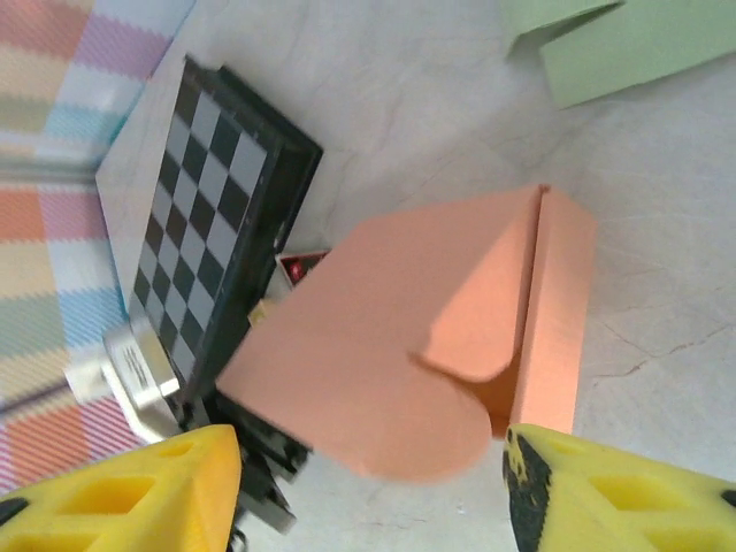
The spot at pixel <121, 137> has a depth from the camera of 65.3 cm.
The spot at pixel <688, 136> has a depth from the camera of 21.1 cm.
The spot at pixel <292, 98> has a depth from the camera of 39.5 cm.
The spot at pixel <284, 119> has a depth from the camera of 39.9 cm.
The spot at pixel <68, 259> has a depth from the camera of 72.4 cm.
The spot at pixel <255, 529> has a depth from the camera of 50.2 cm.
